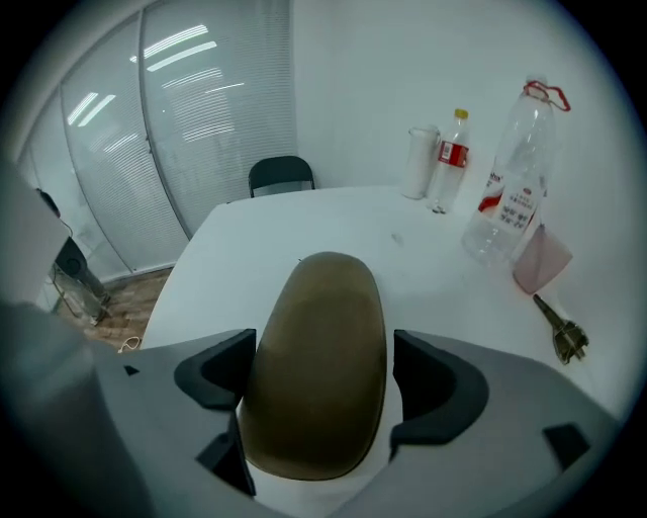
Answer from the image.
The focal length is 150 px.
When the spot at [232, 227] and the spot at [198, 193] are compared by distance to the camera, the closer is the spot at [232, 227].
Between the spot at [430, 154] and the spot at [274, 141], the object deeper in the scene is the spot at [274, 141].
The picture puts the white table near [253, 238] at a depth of 26.2 centimetres.
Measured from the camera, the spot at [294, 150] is 98.8 centimetres away.
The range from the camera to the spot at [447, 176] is 26.4 centimetres.
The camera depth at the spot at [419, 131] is 27.3 centimetres.
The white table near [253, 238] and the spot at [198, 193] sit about 125.2 centimetres from each other.
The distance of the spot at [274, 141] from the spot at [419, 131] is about 101.1 centimetres.
